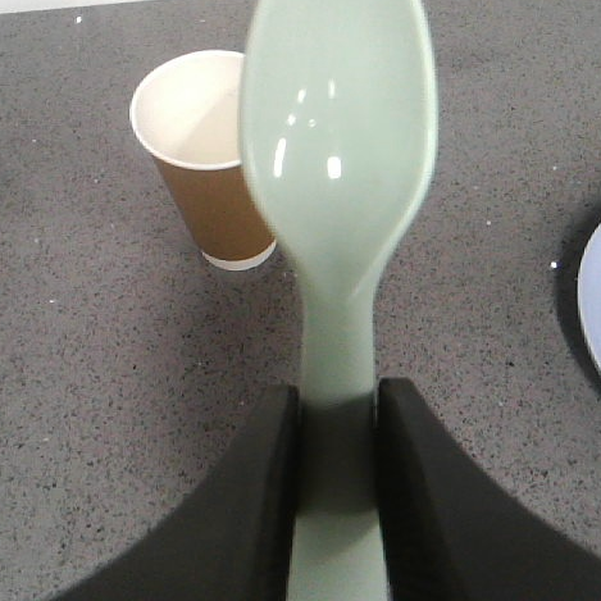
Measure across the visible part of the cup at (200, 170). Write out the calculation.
Physical size ≈ 13.6 cm
Edge pixels: (181, 57), (217, 265)
Size in the image = √((217 − 181)² + (265 − 57)²) = 211 px
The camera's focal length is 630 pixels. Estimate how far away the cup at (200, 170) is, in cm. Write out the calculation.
Depth = focal length × physical size / size in the image = 630 × 13.6 / 211 = 40.6 cm
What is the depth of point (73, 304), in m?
0.419
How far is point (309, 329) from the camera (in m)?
0.117
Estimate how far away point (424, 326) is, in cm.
41.8
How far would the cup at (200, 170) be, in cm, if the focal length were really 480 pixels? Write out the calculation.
Depth = focal length × physical size / size in the image = 480 × 13.6 / 211 = 30.9 cm
